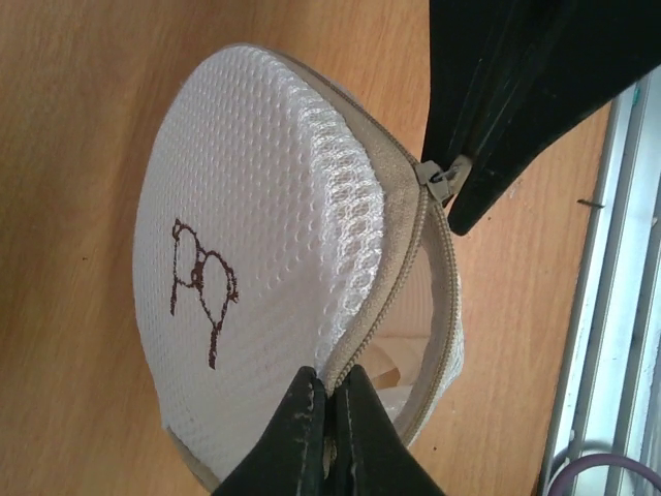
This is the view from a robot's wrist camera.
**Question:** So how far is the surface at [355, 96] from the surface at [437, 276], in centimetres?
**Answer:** about 20.6 cm

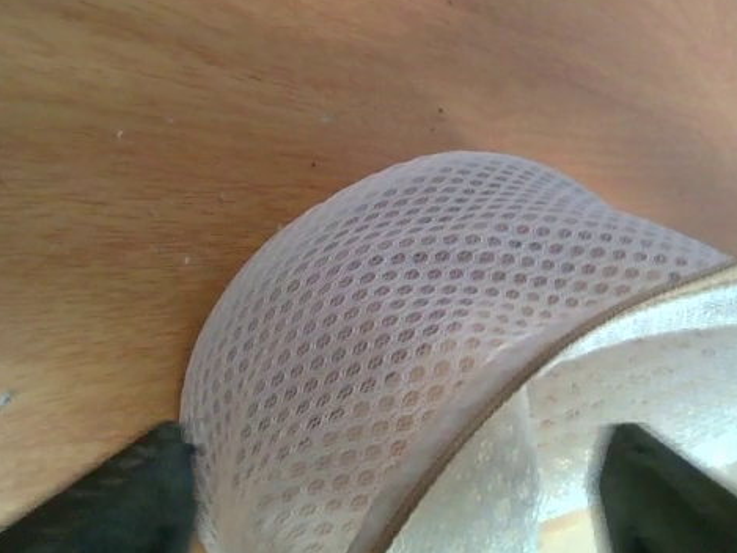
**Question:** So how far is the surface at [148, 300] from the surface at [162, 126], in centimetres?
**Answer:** about 4.5 cm

